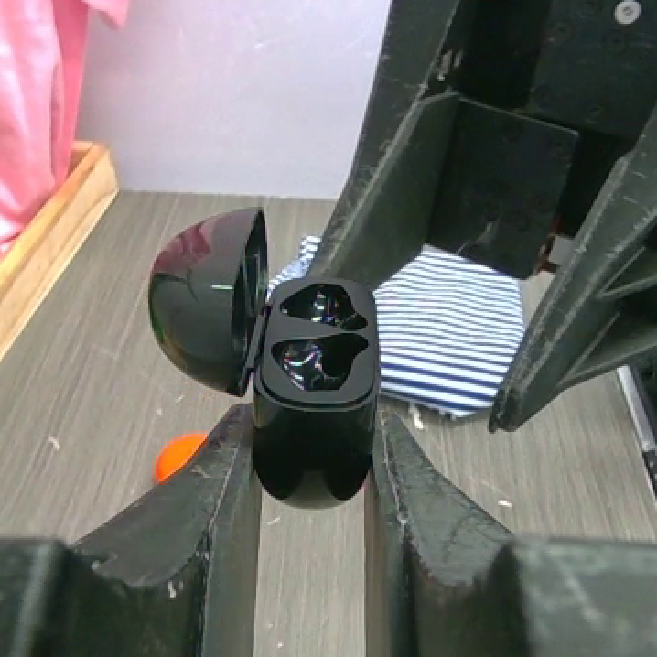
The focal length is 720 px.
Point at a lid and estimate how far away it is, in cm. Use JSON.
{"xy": [209, 275], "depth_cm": 10.9}
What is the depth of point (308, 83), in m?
0.69
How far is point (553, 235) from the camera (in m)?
0.22
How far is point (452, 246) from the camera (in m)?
0.23
